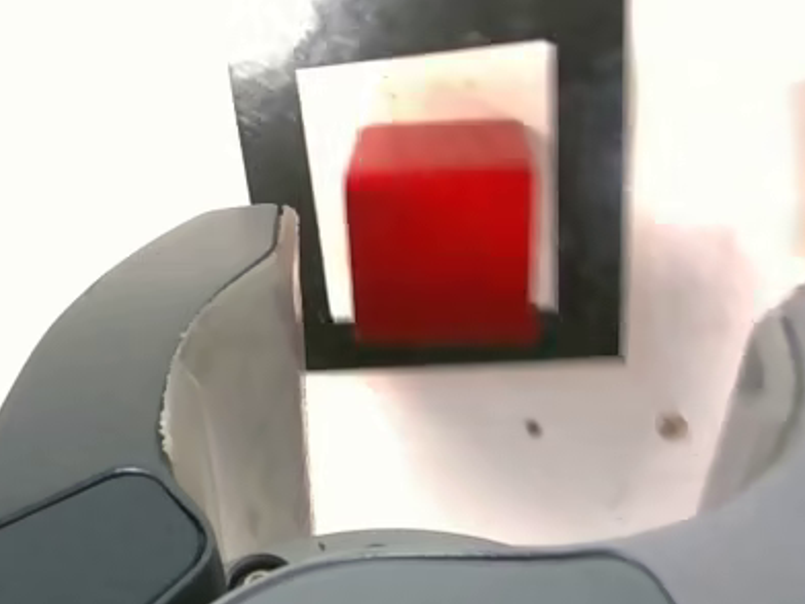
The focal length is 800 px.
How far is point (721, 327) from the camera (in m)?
0.212
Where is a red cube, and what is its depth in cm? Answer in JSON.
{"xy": [438, 192], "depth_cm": 17.0}
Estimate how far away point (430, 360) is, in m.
0.232
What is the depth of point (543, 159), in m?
0.201
